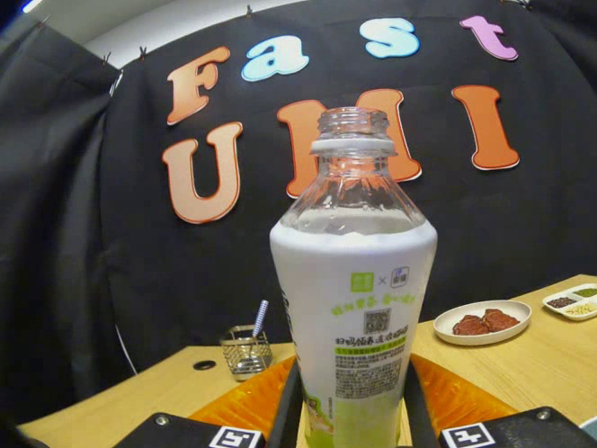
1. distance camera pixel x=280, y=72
77 centimetres, roughly.
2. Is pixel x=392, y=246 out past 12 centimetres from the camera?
no
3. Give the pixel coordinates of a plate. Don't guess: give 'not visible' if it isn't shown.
x=483, y=323
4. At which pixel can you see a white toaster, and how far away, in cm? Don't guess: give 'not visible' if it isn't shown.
not visible
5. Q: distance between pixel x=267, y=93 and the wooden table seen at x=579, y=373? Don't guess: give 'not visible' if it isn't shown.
Roughly 95 centimetres.
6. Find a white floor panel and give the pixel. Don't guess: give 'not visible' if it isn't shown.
not visible
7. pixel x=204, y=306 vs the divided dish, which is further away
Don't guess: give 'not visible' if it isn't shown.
That would be pixel x=204, y=306.
